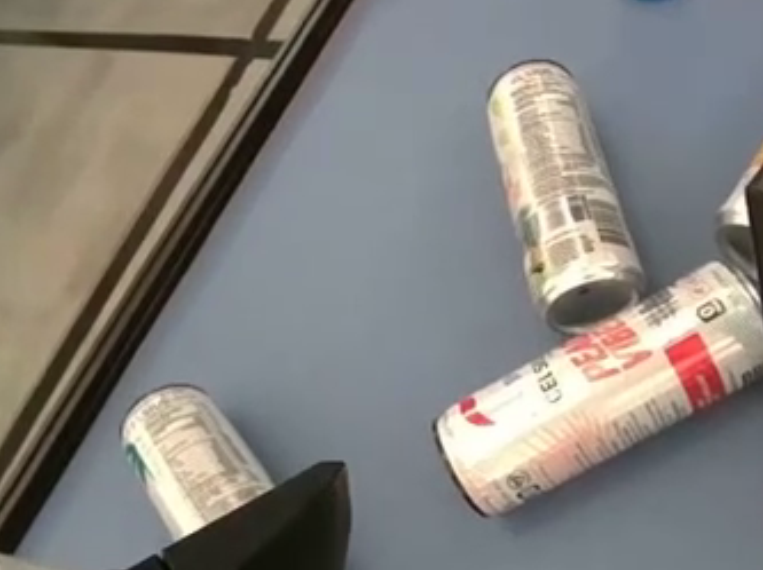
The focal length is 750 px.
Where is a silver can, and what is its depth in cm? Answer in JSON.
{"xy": [560, 195], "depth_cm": 37.3}
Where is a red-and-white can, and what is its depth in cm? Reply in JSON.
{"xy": [606, 390], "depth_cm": 32.3}
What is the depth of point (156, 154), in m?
2.144
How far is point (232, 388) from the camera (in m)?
0.469
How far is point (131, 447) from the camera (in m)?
0.392
